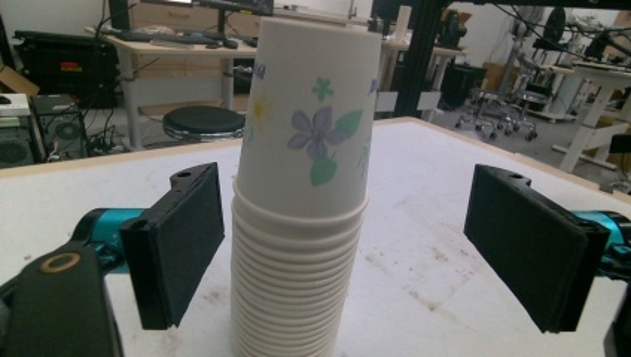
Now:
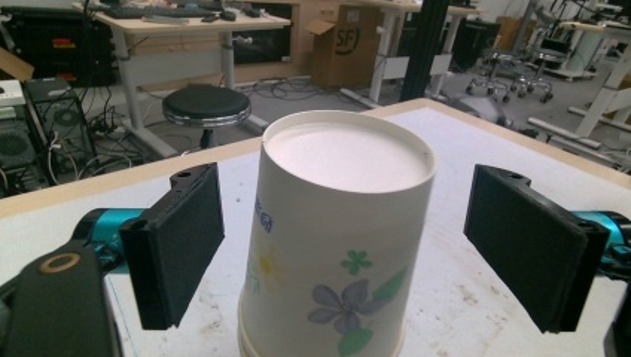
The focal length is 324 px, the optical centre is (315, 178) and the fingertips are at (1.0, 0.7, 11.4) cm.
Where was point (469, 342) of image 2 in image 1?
[438, 287]
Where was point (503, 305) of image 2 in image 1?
[471, 263]
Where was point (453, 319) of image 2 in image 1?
[424, 270]
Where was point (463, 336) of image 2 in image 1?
[433, 282]
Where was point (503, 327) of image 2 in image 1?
[470, 278]
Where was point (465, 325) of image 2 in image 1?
[435, 275]
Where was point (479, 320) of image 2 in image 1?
[449, 272]
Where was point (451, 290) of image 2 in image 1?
[425, 251]
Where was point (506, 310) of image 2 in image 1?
[474, 266]
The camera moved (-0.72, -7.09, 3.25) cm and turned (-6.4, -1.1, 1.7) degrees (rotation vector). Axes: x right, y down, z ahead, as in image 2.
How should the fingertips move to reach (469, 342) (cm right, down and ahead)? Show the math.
Match in image 1: (438, 287)
Lens distortion: small
With the camera's turn undone = (438, 287) rotated by (6.4, 1.1, -1.7) degrees = (444, 245)
Parallax in y = 245 - 342 = -97 px
Pixels from centre = 245 - 178 = 67 px
Depth = (focal length * move down - pixels from centre * move ahead) / parallax = (324 * (-7.09) - 67 * 3.25) / (-97) = (-2297.16 - 217.75) / (-97) = -2514.91 / (-97) = 25.9 cm
Right of the camera ~ 12.5 cm
Down from the camera ~ 13.3 cm
Offset = (right, down, depth) - fingertips = (12.5, 13.3, 25.9) - (1.0, 0.7, 11.4) = (11.5, 12.6, 14.5) cm
Is that point where the fingertips would close? no
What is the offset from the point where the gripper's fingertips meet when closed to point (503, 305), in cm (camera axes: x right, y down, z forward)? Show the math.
Match in image 1: (471, 263)
Lens distortion: small
With the camera's turn undone = (471, 263) rotated by (6.4, 1.1, -1.7) degrees = (477, 221)
Parallax in y = 221 - 305 = -84 px
Pixels from centre = 221 - 178 = 43 px
Depth = (focal length * move down - pixels from centre * move ahead) / parallax = (324 * (-7.09) - 43 * 3.25) / (-84) = (-2297.16 - 139.75) / (-84) = -2436.91 / (-84) = 29.0 cm
Right of the camera ~ 17.0 cm
Down from the camera ~ 11.5 cm
Offset = (right, down, depth) - fingertips = (17.0, 11.5, 29.0) - (1.0, 0.7, 11.4) = (16.0, 10.8, 17.6) cm
Is that point where the fingertips would close? no
